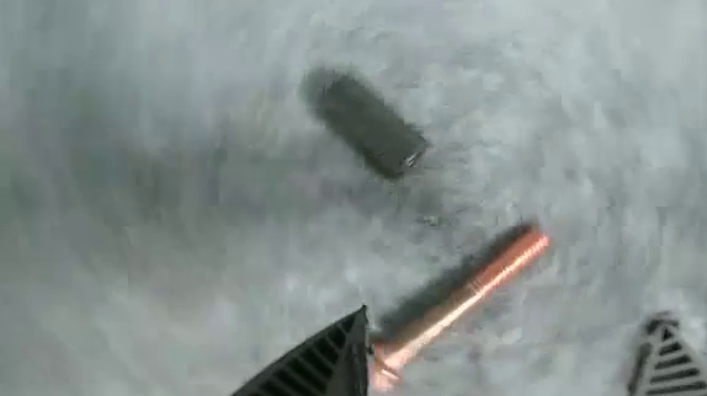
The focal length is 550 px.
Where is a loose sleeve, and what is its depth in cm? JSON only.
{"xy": [366, 123], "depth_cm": 17.4}
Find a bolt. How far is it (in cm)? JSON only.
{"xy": [458, 297], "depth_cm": 17.9}
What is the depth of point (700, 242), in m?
0.177
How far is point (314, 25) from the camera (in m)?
0.185
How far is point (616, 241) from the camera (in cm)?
17.8
